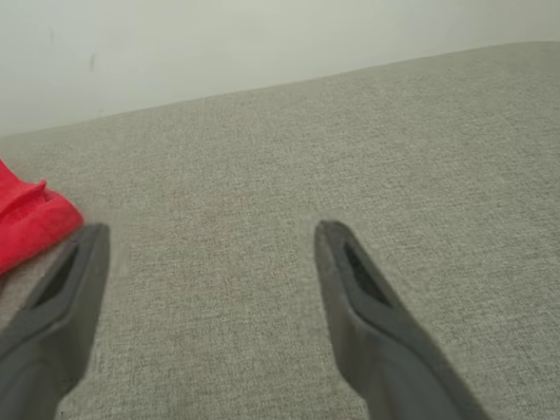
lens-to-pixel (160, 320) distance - 21.6 cm
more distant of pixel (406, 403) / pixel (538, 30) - pixel (538, 30)
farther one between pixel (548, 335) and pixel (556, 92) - pixel (556, 92)
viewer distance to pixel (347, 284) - 9.4 cm
